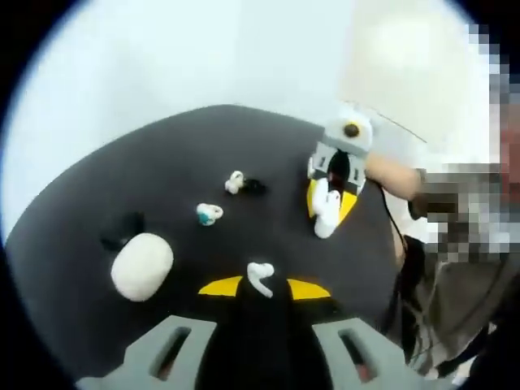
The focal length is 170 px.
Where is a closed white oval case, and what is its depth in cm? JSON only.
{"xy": [140, 265], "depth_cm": 9.9}
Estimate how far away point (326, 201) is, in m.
0.181
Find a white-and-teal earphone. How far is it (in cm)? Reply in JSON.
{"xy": [209, 214], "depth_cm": 17.0}
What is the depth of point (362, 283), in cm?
14.2
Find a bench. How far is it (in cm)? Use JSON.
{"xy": [162, 154], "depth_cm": 28.0}
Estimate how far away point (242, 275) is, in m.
0.140
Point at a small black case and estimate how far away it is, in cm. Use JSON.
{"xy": [253, 187], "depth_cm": 22.7}
